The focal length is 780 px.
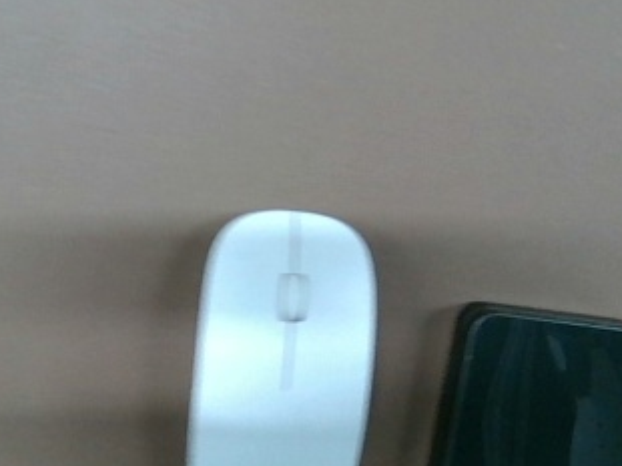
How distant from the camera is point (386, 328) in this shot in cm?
28.8

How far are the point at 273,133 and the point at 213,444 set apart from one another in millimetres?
109

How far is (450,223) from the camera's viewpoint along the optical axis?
0.938ft

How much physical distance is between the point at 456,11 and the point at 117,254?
144mm

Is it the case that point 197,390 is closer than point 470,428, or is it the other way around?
point 197,390

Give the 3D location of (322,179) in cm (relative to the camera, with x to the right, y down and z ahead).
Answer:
(0.3, -1.9, 27.4)

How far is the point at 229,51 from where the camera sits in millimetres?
260

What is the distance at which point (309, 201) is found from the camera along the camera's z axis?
0.900 ft

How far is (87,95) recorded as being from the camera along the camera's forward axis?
253 millimetres

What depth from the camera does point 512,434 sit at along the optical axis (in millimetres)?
290

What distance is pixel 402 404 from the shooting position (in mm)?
294

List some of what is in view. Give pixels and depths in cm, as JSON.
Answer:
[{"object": "black phone", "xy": [544, 424], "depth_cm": 29.1}, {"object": "white mouse", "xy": [281, 366], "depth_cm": 26.4}]

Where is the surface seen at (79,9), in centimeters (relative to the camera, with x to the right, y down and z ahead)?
(-7.6, -7.4, 24.8)

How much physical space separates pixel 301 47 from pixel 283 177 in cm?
4.5

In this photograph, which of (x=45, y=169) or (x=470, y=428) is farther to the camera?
(x=470, y=428)

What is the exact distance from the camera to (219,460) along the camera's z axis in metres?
0.269

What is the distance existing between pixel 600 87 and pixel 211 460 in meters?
0.191
